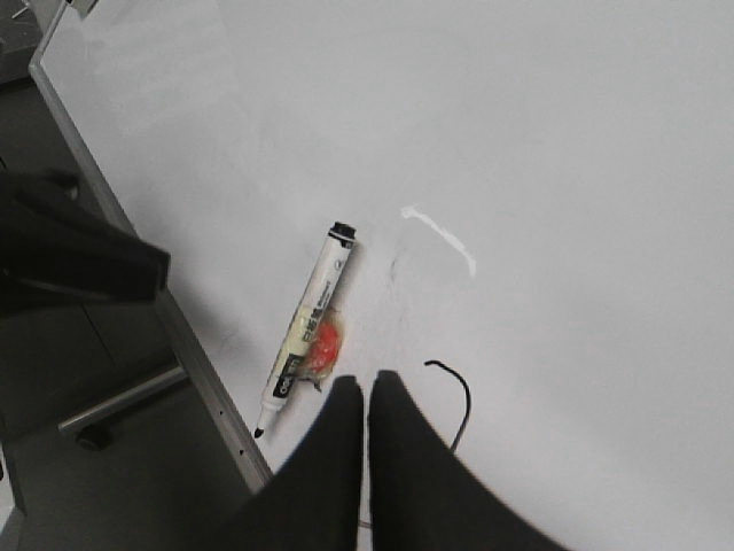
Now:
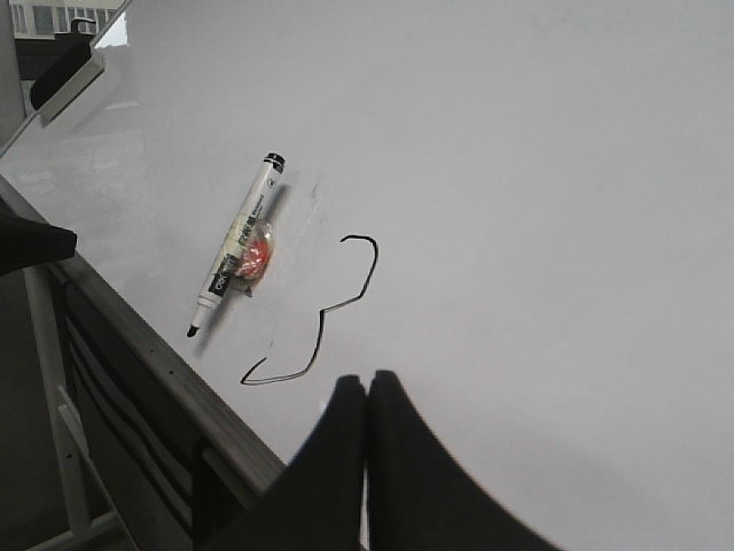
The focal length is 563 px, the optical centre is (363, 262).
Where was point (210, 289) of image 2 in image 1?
[274, 393]
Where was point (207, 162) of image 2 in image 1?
[268, 165]
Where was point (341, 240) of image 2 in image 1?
[425, 363]
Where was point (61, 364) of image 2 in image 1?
hidden
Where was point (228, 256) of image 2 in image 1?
[292, 356]
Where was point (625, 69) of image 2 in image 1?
out of view
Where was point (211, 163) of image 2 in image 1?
[273, 169]
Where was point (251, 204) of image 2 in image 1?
[316, 294]
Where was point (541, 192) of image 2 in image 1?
[703, 412]
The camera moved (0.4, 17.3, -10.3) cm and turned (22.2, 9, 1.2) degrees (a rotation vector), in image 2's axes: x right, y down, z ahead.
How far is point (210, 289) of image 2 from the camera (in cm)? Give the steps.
In image 1: (274, 393)
Lens distortion: small
With the camera's turn undone = (274, 393) rotated by (-22.2, -9, -1.2) degrees = (157, 677)
Disparity in y = 677 - 289 = 388 px
Pixels from centre = 677 - 262 = 415 px
Depth = (focal length * move down - pixels from centre * move ahead) / disparity = (563 * 17.3 - 415 * (-10.3)) / 388 = (9739.9 - (-4274.5)) / 388 = 14014.4 / 388 = 36.1 cm
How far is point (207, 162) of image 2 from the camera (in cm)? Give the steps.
In image 1: (268, 165)
Lens distortion: small
With the camera's turn undone = (268, 165) rotated by (-22.2, -9, -1.2) degrees = (171, 390)
Disparity in y = 390 - 162 = 228 px
Pixels from centre = 390 - 262 = 128 px
Depth = (focal length * move down - pixels from centre * move ahead) / disparity = (563 * 17.3 - 128 * (-10.3)) / 228 = (9739.9 - (-1318.4)) / 228 = 11058.3 / 228 = 48.5 cm
